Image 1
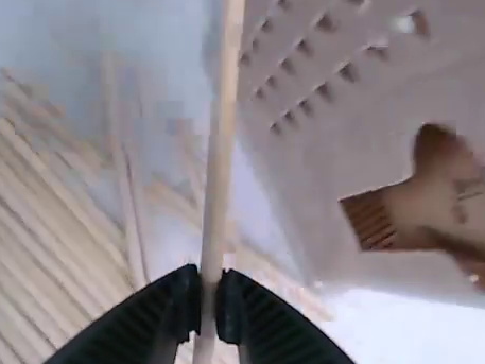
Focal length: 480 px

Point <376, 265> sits 182mm from the camera.
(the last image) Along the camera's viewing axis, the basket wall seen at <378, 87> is 137mm out.
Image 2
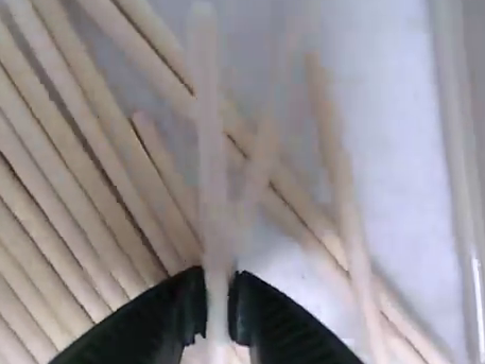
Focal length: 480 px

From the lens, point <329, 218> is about 130mm away.
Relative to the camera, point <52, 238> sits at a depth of 122mm.
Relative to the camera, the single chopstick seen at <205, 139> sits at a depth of 121mm.
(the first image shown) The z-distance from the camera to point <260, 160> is 219mm.
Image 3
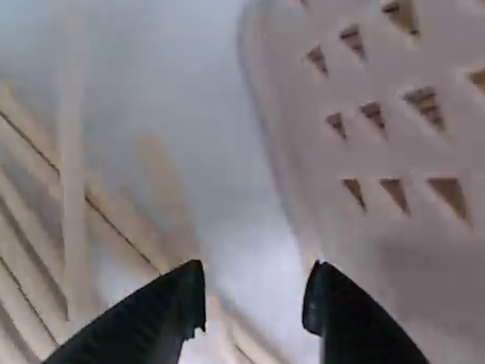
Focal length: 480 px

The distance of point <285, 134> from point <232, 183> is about 22mm.
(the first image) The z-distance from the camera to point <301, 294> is 218mm.
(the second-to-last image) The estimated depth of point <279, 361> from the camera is 93mm.
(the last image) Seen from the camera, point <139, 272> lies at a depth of 135mm.
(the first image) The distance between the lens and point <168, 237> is 208mm.
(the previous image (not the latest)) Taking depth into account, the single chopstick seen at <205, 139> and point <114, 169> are 24mm apart.
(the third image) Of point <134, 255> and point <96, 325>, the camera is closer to point <96, 325>.
